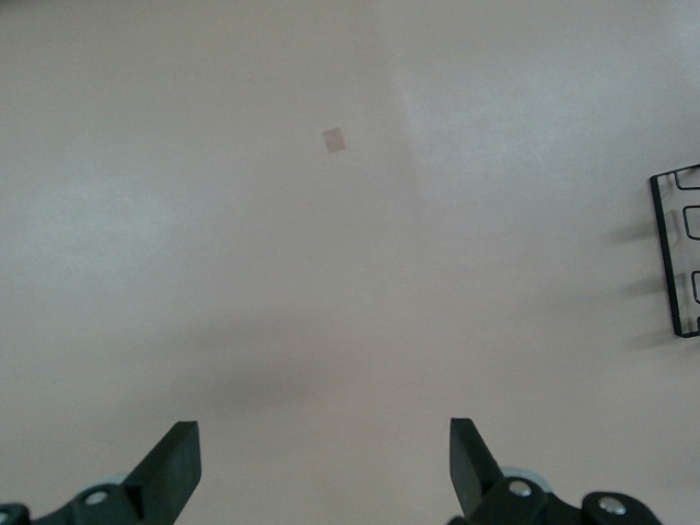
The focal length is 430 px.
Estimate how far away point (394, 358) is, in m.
0.594
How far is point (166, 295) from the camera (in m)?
0.592
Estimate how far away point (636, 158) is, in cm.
55.7
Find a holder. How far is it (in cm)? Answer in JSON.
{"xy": [675, 257], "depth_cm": 56.9}
